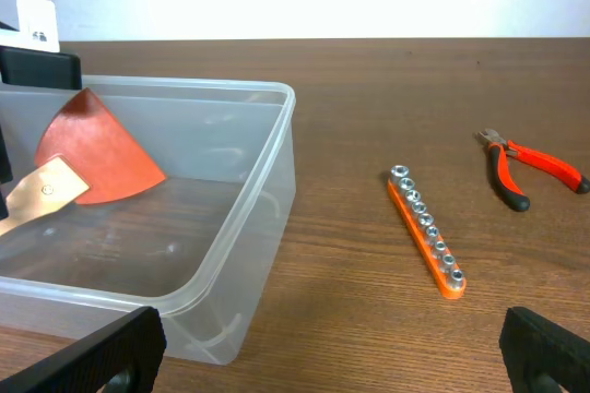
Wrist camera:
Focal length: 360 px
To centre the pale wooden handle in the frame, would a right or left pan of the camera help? left
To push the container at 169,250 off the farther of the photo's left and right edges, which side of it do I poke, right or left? left
